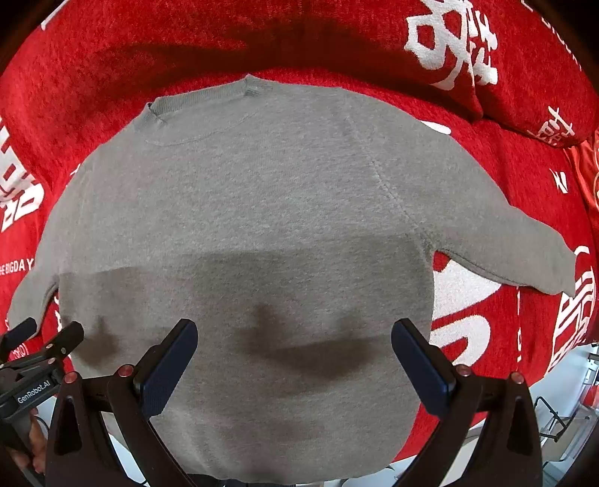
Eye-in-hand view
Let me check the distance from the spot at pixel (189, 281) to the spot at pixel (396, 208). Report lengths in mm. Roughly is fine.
~163 millimeters
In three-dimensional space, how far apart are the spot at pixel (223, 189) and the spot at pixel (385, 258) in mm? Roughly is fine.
~128 millimeters
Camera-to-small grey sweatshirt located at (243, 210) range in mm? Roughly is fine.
~158 millimeters
